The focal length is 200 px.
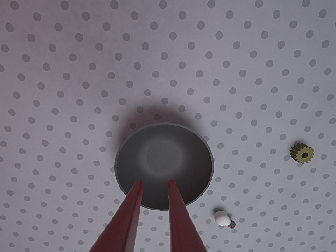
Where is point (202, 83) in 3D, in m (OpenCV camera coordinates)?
(0.052, -0.065, 0.301)

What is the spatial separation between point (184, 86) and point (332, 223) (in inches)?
16.01

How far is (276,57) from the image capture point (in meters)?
0.29

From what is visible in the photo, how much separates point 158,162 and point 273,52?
245mm

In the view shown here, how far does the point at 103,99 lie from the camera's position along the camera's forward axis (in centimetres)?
30.4

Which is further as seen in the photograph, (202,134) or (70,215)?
(70,215)

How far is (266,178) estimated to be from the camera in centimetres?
35.6

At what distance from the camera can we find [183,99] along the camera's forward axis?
308 mm

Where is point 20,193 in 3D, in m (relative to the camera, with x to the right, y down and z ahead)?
(-0.262, 0.119, 0.349)

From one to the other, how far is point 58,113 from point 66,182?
0.409 feet

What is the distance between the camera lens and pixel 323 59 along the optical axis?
0.30 m

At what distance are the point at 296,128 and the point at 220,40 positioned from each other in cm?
19.4

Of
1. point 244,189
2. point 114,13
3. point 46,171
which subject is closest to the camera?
point 114,13

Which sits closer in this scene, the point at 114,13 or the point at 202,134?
the point at 114,13

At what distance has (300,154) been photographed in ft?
1.06

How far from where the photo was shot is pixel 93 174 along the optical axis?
0.34 meters

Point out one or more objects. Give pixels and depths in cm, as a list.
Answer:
- gear (301,153): 32.4 cm
- bowl (165,163): 33.5 cm
- bulb (224,220): 35.2 cm

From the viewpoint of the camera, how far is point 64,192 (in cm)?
35.1
